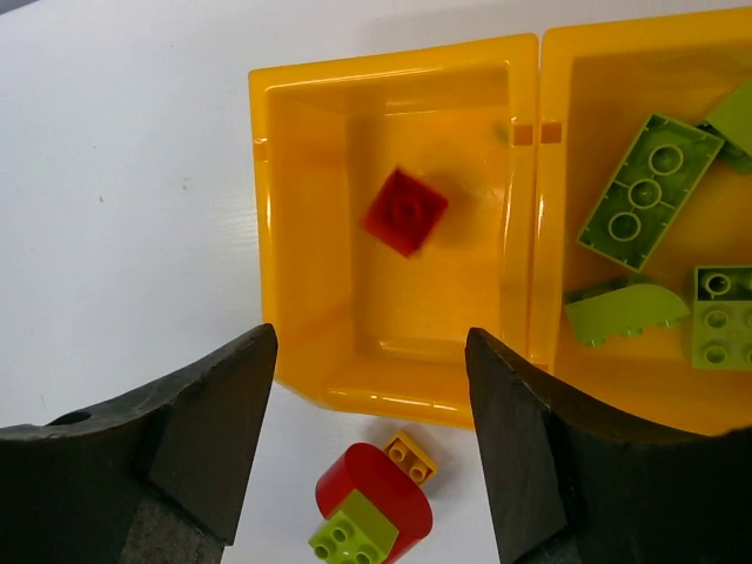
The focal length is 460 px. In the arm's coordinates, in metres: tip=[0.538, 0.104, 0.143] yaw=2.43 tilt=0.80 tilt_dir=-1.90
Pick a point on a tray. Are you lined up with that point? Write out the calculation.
Tray: pixel (400, 388)
Where the gripper would land if it went straight down: (453, 285)
Offset right in the picture ≈ -0.021 m
Offset up in the picture ≈ -0.052 m
Picture right, in the arm's axes = (cos(yaw), sin(yaw)) = (cos(2.43), sin(2.43)) = (-0.757, 0.653)
Picture up, in the arm's axes = (-sin(yaw), cos(yaw)) = (-0.653, -0.757)
Move = offset right × picture right + offset up × picture up = -0.021 × (-0.757, 0.653) + (-0.052) × (-0.653, -0.757) = (0.050, 0.026) m
Target = tip + move = (0.538, 0.104) + (0.050, 0.026) = (0.588, 0.130) m
Length of the move = √(0.050² + 0.026²) = 0.056 m
Lined up (within 0.02 m)? 0.056 ≥ 0.02, so no
